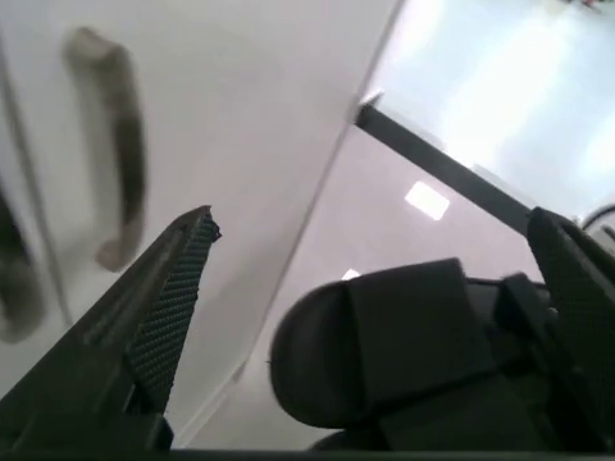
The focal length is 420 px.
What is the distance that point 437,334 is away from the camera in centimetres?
24.2

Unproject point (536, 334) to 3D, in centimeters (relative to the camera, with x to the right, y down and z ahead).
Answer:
(13.4, 6.1, 23.4)

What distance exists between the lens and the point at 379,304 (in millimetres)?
255

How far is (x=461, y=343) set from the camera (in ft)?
0.78

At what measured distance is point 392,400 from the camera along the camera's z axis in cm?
22.5

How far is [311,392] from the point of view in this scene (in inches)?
9.65

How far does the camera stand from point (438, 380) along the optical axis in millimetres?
227

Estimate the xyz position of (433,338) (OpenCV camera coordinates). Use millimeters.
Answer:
(74, 64, 241)

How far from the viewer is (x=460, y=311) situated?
0.25 meters

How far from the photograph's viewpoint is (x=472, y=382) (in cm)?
22.4

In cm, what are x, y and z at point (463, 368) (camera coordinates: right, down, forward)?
(8.8, 7.8, 22.9)

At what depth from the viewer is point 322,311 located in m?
0.27
